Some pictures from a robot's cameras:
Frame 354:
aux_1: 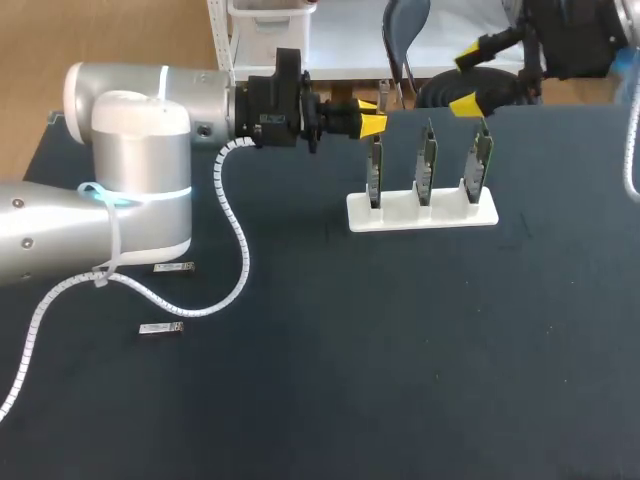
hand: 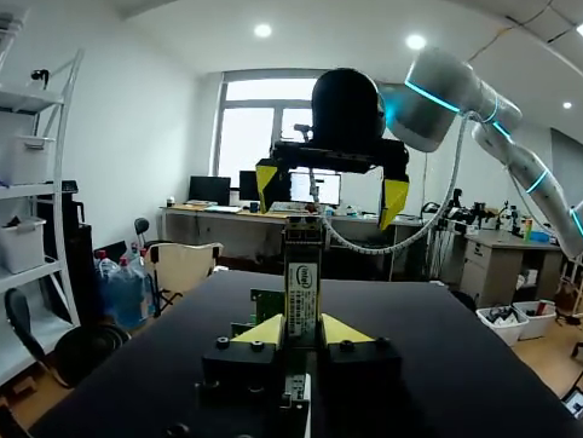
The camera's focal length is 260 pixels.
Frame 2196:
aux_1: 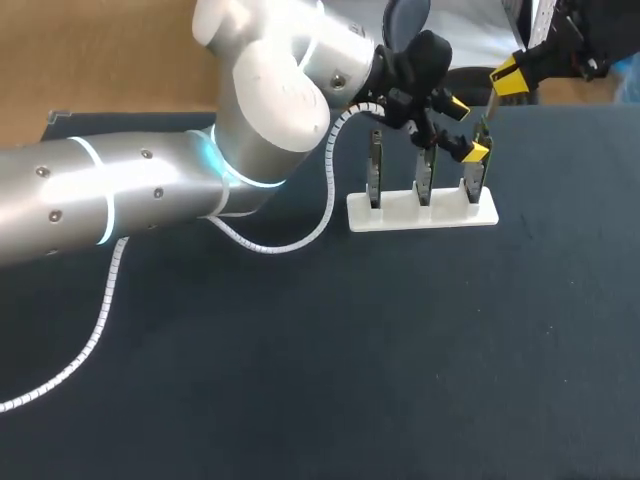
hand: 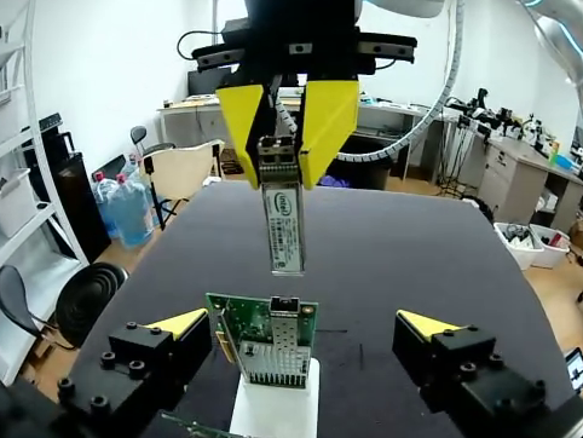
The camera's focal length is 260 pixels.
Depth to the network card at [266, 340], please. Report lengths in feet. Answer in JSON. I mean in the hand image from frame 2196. {"result_ft": 0.5}
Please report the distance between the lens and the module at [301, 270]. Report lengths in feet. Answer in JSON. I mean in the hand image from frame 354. {"result_ft": 0.4}
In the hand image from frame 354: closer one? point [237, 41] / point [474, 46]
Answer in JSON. {"result": "point [474, 46]"}
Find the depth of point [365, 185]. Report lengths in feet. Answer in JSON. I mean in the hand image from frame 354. {"result_ft": 9.6}
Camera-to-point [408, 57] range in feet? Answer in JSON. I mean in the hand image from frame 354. {"result_ft": 7.0}
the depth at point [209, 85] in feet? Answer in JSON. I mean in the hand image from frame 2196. {"result_ft": 8.7}
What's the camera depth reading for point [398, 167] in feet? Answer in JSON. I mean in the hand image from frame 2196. {"result_ft": 8.2}
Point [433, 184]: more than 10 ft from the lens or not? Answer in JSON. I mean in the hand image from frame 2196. {"result": false}
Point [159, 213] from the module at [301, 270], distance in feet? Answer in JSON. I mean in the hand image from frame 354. {"result_ft": 9.9}
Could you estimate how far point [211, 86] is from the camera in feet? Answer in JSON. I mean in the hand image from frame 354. {"result_ft": 10.4}
